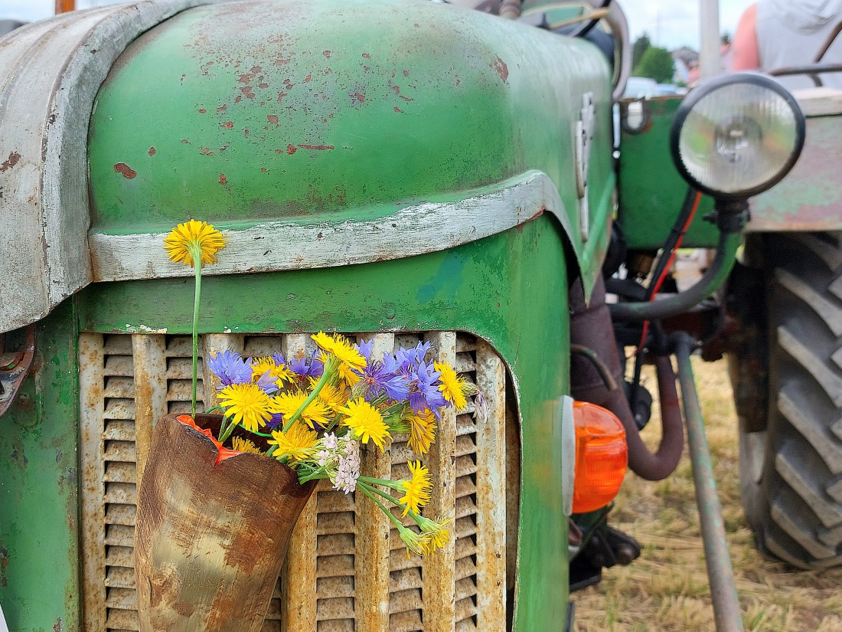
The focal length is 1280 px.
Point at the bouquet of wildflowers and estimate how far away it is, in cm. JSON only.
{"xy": [331, 404], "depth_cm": 106.4}
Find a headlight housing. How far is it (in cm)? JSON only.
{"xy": [737, 135], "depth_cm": 154.4}
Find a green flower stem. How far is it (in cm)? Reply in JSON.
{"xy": [195, 329], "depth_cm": 107.5}
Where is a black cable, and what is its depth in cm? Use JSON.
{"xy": [659, 272], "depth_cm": 183.5}
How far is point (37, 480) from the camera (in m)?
1.162
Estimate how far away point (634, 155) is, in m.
1.956
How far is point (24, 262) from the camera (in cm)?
110.7
